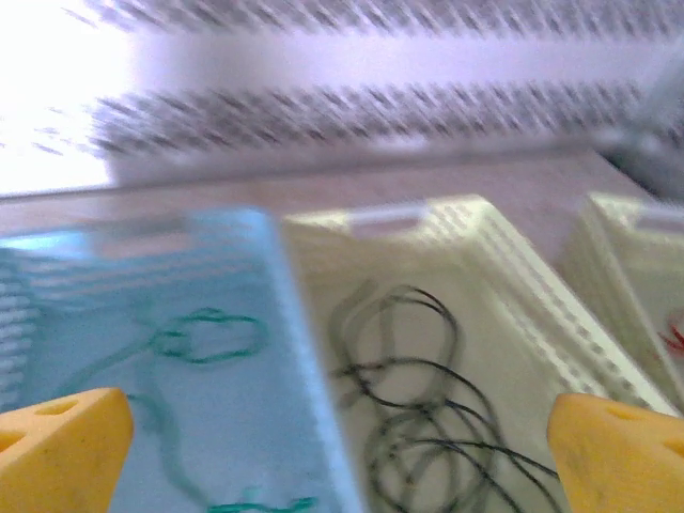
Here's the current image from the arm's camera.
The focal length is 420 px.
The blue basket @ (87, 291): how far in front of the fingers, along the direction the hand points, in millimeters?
About 232 millimeters, forward only.
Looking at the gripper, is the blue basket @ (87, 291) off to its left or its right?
Should be left.
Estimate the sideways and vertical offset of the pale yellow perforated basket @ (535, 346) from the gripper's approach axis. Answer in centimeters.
It's 17 centimeters right and 15 centimeters down.
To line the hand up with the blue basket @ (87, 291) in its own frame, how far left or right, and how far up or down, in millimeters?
Move the gripper 210 millimeters left and 105 millimeters down.
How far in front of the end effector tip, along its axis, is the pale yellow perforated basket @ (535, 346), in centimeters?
Still 22 centimeters.
